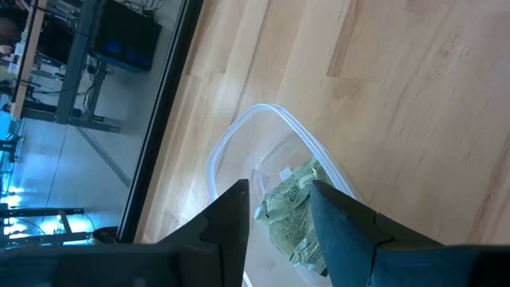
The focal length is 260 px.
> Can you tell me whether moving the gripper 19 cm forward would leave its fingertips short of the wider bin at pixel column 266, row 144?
no
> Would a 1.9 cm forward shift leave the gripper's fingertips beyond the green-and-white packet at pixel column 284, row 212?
no
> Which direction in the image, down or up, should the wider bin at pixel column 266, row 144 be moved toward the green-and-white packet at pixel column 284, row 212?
down
